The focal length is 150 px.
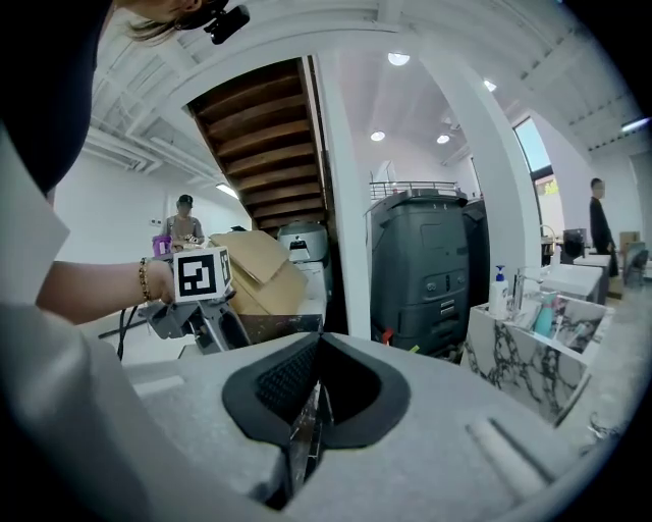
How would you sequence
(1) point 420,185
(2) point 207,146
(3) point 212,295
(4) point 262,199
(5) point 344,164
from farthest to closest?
1. (1) point 420,185
2. (4) point 262,199
3. (2) point 207,146
4. (5) point 344,164
5. (3) point 212,295

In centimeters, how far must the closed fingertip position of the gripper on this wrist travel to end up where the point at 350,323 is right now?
65.9

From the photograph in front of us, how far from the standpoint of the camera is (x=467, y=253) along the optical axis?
2.272 feet

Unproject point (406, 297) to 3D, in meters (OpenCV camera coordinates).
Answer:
(0.420, 0.188, 0.712)

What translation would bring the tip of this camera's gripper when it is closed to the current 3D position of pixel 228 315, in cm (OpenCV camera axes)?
(-16.5, 4.7, 13.7)

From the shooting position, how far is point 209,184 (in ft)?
7.758

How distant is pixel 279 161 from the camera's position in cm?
161.4

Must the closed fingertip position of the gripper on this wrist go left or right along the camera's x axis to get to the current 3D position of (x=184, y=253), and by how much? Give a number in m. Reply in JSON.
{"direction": "left", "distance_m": 0.178}

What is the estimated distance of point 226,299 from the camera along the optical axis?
22.7 cm

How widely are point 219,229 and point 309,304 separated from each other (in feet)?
10.717

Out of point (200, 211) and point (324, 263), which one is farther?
point (200, 211)

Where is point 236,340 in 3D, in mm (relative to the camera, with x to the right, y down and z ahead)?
(-160, 146, 242)

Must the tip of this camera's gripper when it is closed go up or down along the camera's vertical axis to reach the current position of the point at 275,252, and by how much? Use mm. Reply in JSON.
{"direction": "up", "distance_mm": 94}

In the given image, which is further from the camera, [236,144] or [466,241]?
[236,144]

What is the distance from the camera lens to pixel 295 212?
7.657 feet

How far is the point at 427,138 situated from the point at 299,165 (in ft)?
17.147

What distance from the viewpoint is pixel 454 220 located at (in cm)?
68.6

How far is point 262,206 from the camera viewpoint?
2.259m

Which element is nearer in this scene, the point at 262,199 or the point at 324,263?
the point at 324,263

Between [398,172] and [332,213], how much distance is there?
3.850 metres

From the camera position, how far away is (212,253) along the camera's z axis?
0.181 m

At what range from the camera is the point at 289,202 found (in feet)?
7.309

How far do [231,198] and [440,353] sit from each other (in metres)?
4.501

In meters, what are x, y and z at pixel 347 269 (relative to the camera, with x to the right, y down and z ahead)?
(0.108, 0.043, 0.689)

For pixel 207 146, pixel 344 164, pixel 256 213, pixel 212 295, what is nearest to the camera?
pixel 212 295

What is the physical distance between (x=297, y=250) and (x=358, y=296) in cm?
92.7

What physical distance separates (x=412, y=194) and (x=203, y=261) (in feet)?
2.690
